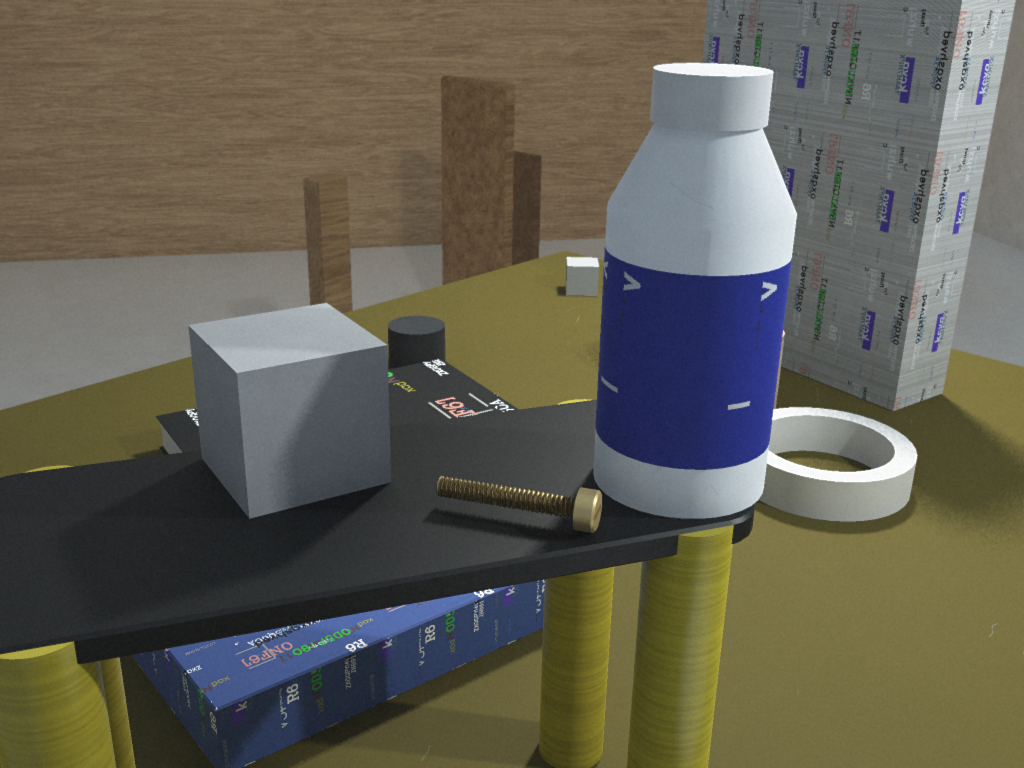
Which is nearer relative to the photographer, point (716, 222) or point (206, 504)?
point (716, 222)

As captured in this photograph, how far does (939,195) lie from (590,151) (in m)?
3.541

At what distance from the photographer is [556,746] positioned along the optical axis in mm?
400

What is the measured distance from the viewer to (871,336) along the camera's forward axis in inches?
28.39

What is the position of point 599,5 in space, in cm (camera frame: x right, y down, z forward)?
(32.0, -138.6, 392.5)

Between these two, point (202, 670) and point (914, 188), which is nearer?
point (202, 670)

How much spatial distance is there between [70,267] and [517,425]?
377.4cm

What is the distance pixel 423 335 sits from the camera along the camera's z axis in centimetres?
75.4

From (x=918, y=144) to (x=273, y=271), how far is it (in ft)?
10.806

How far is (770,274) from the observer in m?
0.272

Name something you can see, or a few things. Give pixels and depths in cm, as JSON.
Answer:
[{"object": "cube", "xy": [291, 406], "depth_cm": 28.4}, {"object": "cap", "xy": [415, 340], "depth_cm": 75.4}]

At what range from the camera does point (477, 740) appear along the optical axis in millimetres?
416

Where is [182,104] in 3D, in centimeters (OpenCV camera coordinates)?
(-114.9, -97.5, 373.8)

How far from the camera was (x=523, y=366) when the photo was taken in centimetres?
78.5

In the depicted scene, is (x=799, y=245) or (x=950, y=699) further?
(x=799, y=245)

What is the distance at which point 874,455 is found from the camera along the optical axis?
0.637 metres

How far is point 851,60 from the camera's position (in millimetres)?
689

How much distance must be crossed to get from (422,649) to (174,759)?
4.04 inches
